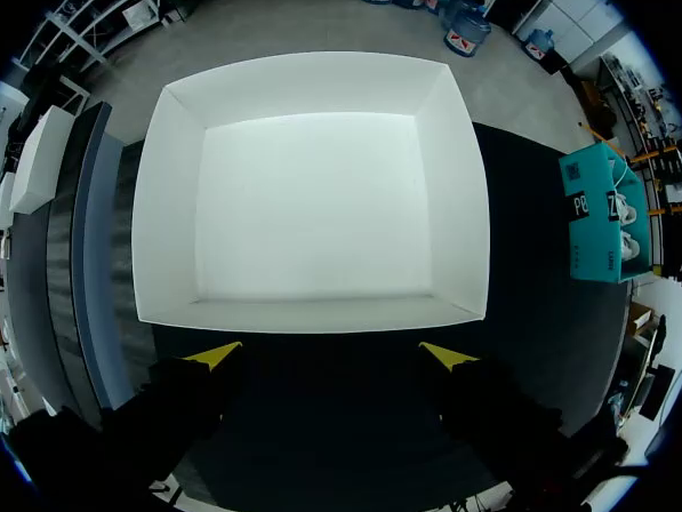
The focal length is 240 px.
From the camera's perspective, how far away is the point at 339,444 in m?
0.347

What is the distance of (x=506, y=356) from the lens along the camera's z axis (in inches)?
14.22

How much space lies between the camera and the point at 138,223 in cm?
20.0

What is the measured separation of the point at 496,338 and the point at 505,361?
6.4 centimetres

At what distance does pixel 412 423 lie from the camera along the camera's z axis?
353mm

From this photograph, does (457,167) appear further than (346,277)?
No

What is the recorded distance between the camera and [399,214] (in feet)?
1.146

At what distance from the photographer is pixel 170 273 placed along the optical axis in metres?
0.265

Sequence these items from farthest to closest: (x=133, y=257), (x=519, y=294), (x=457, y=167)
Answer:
1. (x=519, y=294)
2. (x=457, y=167)
3. (x=133, y=257)

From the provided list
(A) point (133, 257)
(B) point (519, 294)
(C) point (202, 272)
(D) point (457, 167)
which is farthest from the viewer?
(B) point (519, 294)

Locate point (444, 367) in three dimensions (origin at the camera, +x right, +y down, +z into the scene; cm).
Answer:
(3.9, 4.1, 7.8)

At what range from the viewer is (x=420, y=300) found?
1.073 ft

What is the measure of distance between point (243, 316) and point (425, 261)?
26.5 cm

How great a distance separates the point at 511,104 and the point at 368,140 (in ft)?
1.026

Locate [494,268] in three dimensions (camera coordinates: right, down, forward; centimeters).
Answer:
(26.6, 2.1, 35.9)

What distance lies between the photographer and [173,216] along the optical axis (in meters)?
0.272

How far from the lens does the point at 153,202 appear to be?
8.92 inches

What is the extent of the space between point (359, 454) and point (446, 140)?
548mm

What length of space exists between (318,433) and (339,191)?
41.4 cm

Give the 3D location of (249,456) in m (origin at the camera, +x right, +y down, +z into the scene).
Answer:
(-0.182, 0.412, 0.340)

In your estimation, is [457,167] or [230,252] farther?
[230,252]

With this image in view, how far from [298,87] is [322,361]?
15.96 inches

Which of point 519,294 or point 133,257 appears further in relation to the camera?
point 519,294
